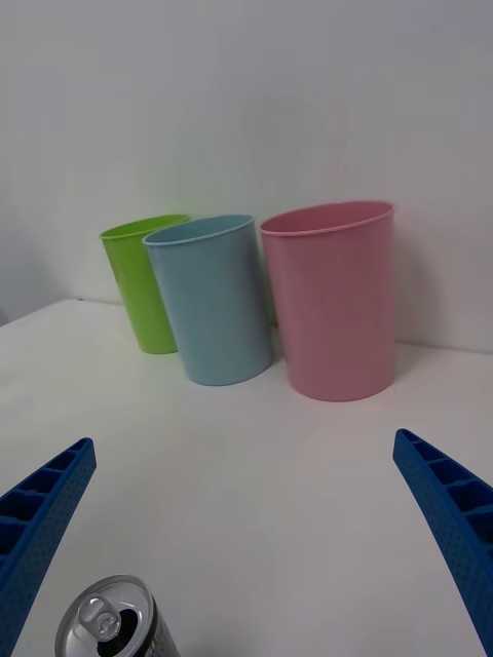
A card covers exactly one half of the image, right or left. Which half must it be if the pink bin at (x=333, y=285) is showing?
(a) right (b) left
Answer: (b) left
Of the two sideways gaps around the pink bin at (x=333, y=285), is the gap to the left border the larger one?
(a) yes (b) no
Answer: (a) yes
